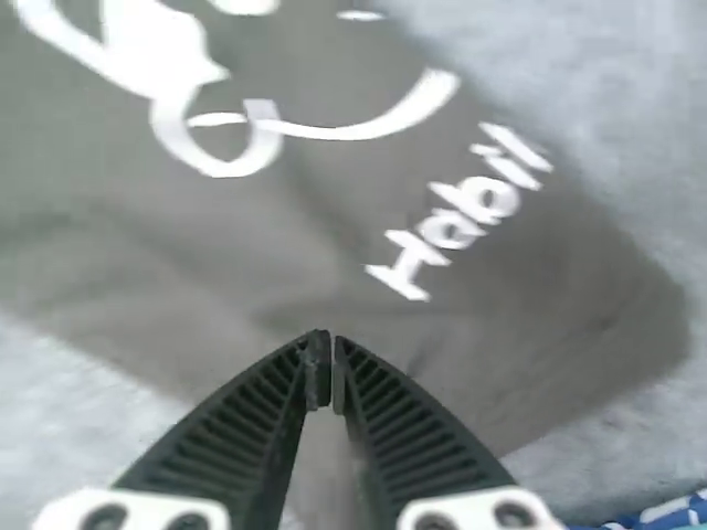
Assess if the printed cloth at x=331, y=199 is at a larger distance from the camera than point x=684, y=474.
no

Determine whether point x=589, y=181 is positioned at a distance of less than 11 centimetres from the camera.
no

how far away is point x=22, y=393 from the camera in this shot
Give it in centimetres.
about 18.9 centimetres

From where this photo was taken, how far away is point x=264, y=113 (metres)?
about 0.144 metres

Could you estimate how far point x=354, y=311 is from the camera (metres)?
about 0.172 metres

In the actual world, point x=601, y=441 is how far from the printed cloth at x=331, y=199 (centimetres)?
about 14.2 centimetres

